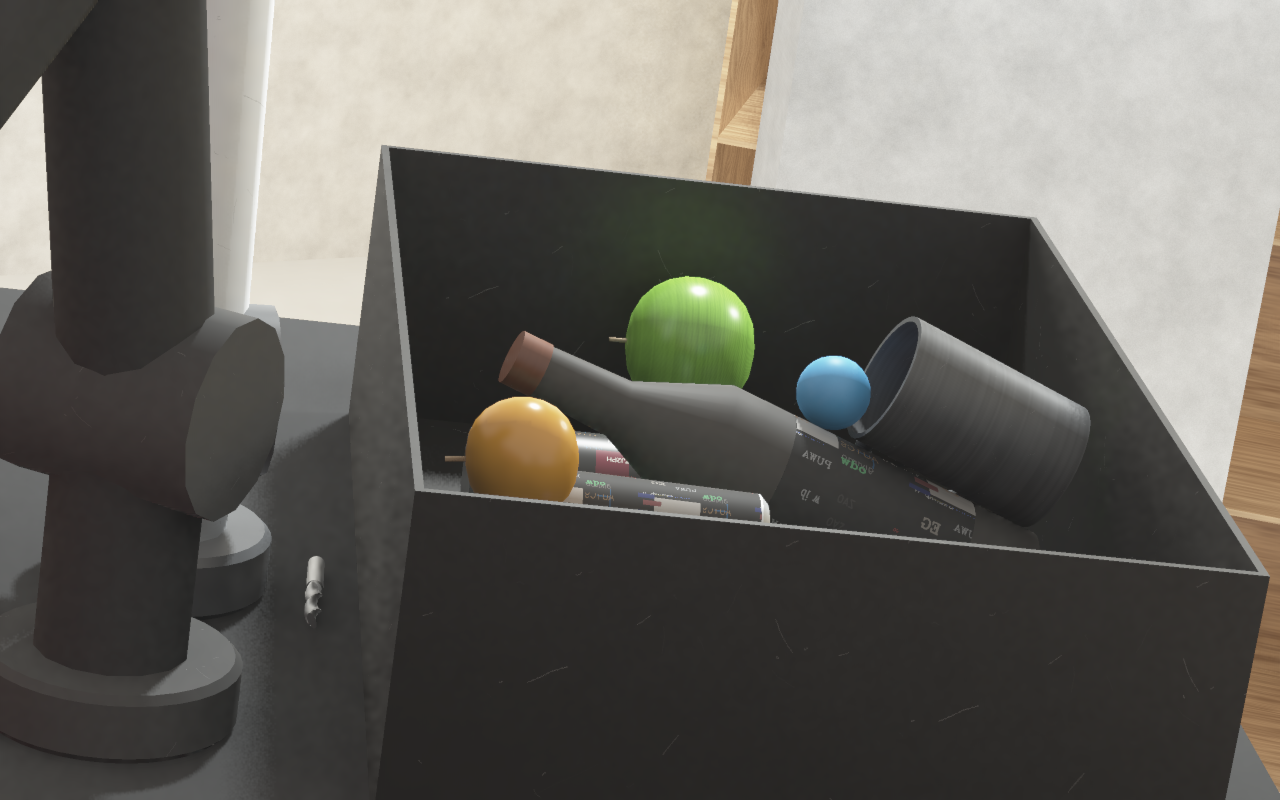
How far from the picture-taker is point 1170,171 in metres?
3.515

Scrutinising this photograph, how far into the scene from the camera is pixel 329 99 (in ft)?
16.717

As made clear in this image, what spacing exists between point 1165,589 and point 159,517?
47.2cm

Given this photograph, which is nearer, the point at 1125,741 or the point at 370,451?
the point at 1125,741

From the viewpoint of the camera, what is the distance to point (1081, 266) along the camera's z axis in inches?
139.25

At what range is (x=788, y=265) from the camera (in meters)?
2.403

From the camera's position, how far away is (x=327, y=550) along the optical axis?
2188mm

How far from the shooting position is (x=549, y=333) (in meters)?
2.404

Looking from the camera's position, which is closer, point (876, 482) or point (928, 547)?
point (928, 547)

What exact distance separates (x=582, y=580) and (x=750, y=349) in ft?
1.747

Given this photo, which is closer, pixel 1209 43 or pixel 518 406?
pixel 518 406

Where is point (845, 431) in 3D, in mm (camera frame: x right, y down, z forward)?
(126, 19, 2441)

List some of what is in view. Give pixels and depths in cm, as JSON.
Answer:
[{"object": "mug", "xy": [971, 423], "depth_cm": 209.9}, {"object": "ball", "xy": [833, 392], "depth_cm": 210.8}]

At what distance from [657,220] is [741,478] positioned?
0.341m

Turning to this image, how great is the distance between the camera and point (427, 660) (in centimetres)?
182.3

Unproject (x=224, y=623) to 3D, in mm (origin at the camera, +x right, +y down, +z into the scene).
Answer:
(-216, 116, 2066)

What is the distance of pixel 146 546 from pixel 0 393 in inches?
3.91

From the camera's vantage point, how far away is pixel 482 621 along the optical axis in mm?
1819
